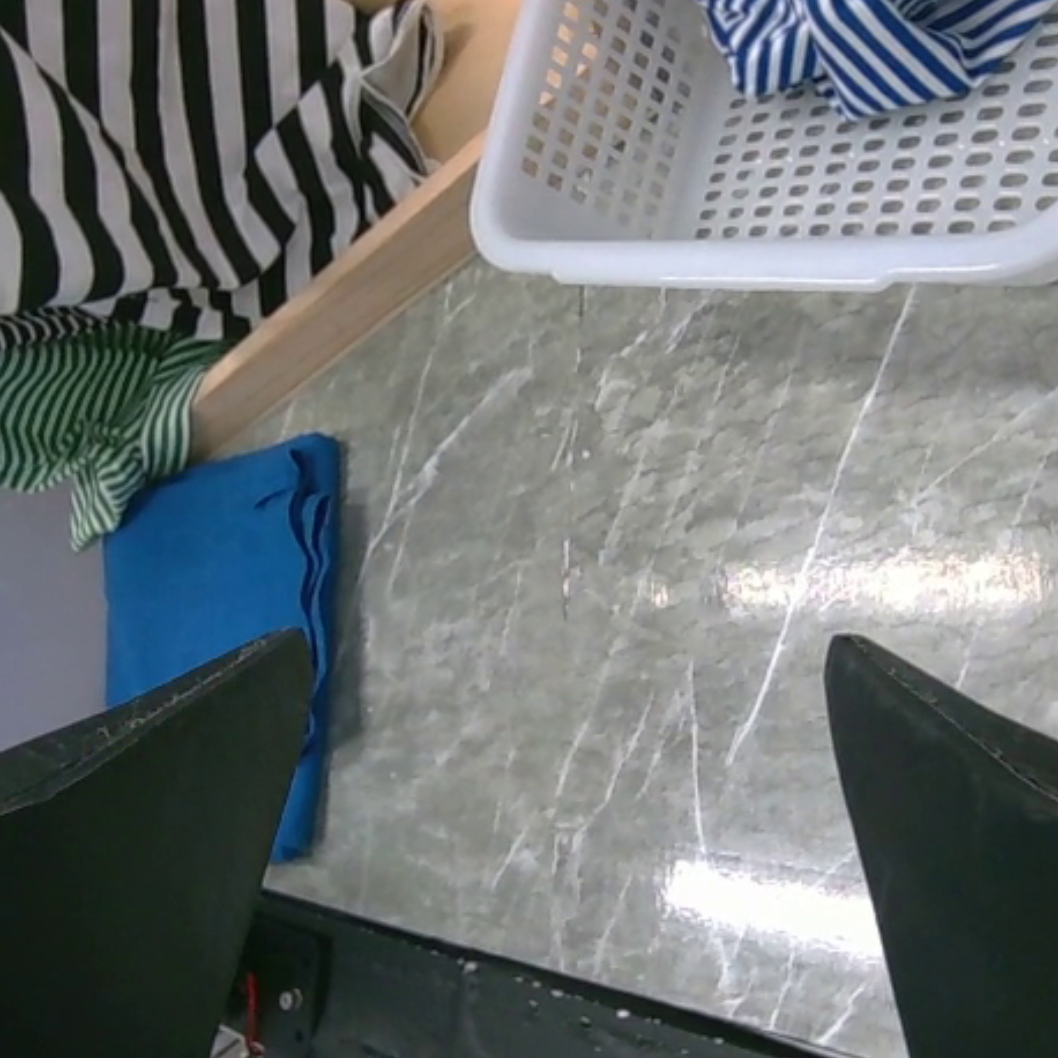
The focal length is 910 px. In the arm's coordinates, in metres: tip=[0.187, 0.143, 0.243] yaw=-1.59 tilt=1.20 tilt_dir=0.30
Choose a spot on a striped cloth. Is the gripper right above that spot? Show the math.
Striped cloth: at (883, 51)
Going straight down, the gripper lands at: (998, 699)
Error right in the image: about -0.006 m
Error up in the image: about 0.241 m
Image right, in the arm's axes = (cos(yaw), sin(yaw)) = (cos(-1.59), sin(-1.59)) = (-0.019, -1.000)
Image up, in the arm's axes = (-sin(yaw), cos(yaw)) = (1.000, -0.019)
Move = error right * image right + error up * image up = -0.006 * (-0.019, -1.000) + 0.241 * (1.000, -0.019) = (0.241, 0.001) m
Goal = tip + move = (0.187, 0.143) + (0.241, 0.001) = (0.428, 0.144) m
Length of the move = sqrt(0.241^2 + 0.001^2) = 0.241 m
Lined up (within 0.02 m)? 0.241 >= 0.02, so no
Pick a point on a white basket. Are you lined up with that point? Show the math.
White basket: at (631, 172)
Going straight down, the gripper lands at: (998, 699)
Error right in the image: about -0.134 m
Error up in the image: about 0.249 m
Image right, in the arm's axes = (cos(yaw), sin(yaw)) = (cos(-1.59), sin(-1.59)) = (-0.019, -1.000)
Image up, in the arm's axes = (-sin(yaw), cos(yaw)) = (1.000, -0.019)
Move = error right * image right + error up * image up = -0.134 * (-0.019, -1.000) + 0.249 * (1.000, -0.019) = (0.252, 0.129) m
Goal = tip + move = (0.187, 0.143) + (0.252, 0.129) = (0.439, 0.272) m
Length of the move = sqrt(0.252^2 + 0.129^2) = 0.283 m
Lined up (within 0.02 m)? 0.283 >= 0.02, so no
